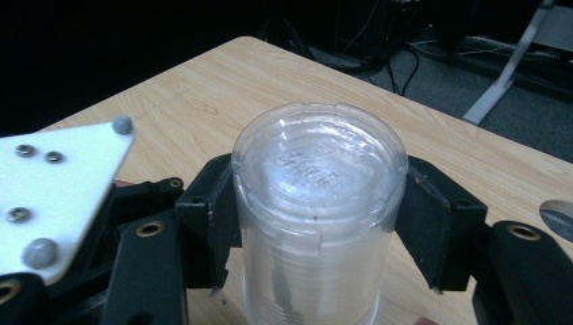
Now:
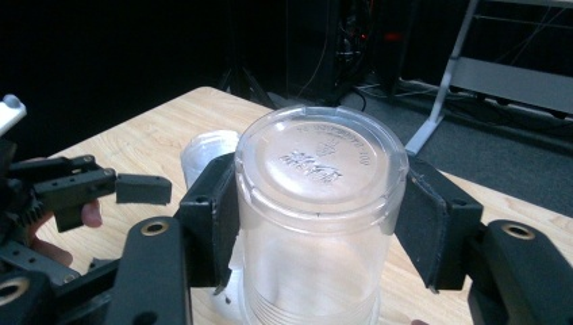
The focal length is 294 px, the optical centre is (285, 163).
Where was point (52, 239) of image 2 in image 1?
[60, 228]
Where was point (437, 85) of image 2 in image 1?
[510, 43]
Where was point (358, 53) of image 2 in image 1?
[417, 1]
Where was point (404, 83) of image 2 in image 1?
[467, 39]
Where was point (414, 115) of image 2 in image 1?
[476, 79]
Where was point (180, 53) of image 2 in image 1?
out of view
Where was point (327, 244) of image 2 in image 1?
moved
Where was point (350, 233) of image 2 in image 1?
moved
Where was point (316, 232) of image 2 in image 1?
moved
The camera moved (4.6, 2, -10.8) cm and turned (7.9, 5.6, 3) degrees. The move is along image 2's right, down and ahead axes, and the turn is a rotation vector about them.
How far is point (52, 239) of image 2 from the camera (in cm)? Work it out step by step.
Match in image 1: (60, 228)
Lens distortion: small
Without the rotation = (60, 228) rotated by (-7.9, -5.6, -3) degrees = (4, 295)
Disparity in y = 295 - 239 = 56 px
Pixels from centre = 295 - 163 = 132 px
Depth = (focal length * move down - pixels from centre * move ahead) / disparity = (294 * 2 - 132 * (-10.8)) / 56 = (588 - (-1425.6)) / 56 = 2013.6 / 56 = 36.0 cm
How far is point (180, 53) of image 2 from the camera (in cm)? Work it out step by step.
Match in image 1: out of view, so can't triangulate
Depth ~ 131.8 cm
